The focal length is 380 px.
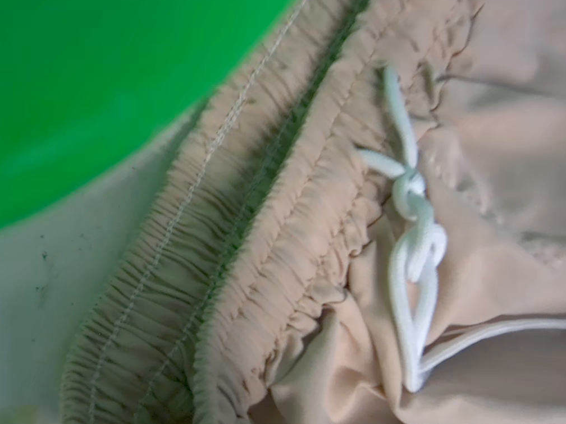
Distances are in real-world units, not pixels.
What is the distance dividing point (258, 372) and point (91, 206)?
0.07 meters

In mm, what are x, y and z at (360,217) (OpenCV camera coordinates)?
(26, 4, 154)

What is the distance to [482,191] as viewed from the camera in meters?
0.19

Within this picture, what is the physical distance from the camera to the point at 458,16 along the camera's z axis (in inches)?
7.54

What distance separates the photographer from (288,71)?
14.9 cm

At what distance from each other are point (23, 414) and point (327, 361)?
10.2 cm

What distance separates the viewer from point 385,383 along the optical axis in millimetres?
152

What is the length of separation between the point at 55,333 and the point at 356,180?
115 millimetres

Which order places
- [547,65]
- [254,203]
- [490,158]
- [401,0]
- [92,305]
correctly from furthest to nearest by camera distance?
[547,65], [490,158], [401,0], [254,203], [92,305]

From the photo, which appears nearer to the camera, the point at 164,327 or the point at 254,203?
the point at 164,327

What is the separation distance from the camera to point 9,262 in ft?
0.31

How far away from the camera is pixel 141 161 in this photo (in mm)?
121

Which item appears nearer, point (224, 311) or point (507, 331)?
point (224, 311)

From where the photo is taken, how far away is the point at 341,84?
0.15m

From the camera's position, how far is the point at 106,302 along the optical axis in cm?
10.8

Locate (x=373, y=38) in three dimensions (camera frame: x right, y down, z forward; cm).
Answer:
(2.9, -5.6, 16.4)

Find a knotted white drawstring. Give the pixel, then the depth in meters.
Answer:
[412,246], 0.153 meters

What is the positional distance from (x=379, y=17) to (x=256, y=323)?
114mm
